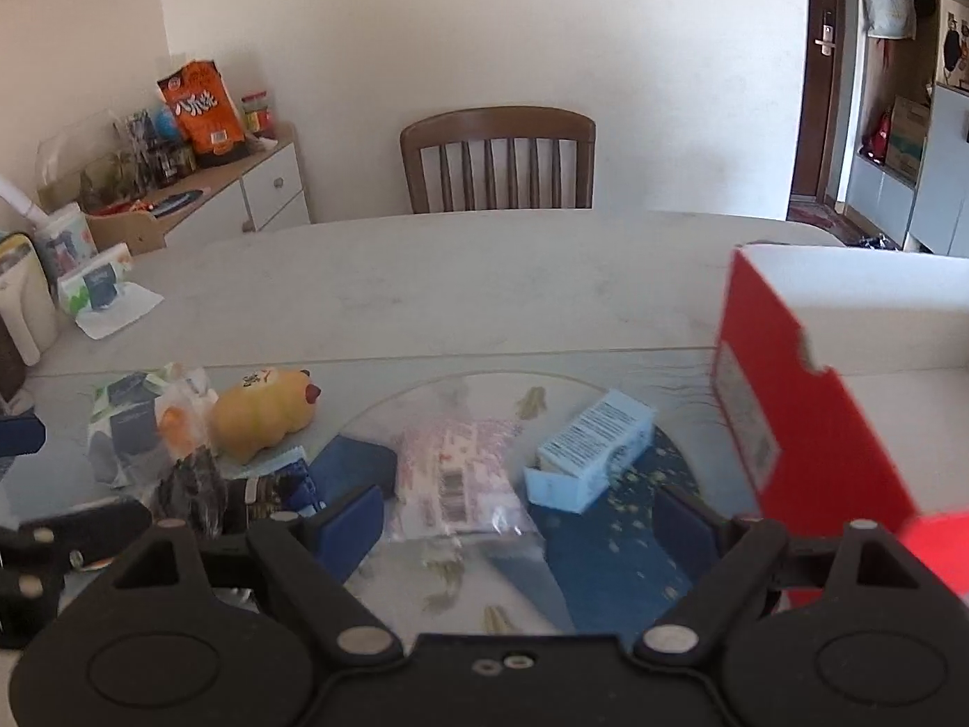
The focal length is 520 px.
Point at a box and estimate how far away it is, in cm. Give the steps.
Location: (606, 439)
Edge pixels: (536, 504), (640, 402)
Span in the image = √((640 - 536)² + (504 - 402)²) = 146 px
True span ≈ 8.6 cm
Depth = focal length · true span / span in the image = 520 · 8.6 / 146 = 30.6 cm
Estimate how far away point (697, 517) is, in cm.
10.7
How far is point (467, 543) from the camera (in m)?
0.27
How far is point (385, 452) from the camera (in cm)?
32.7
